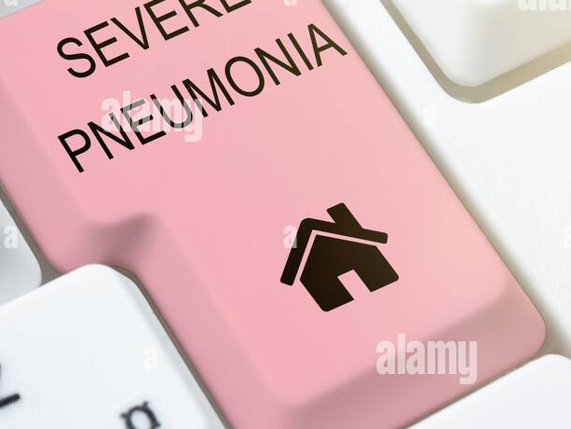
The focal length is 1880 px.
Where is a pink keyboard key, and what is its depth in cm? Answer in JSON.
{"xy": [249, 194], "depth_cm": 13.5}
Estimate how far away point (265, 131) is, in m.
0.137
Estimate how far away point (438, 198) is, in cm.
13.7
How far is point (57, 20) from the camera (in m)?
0.140
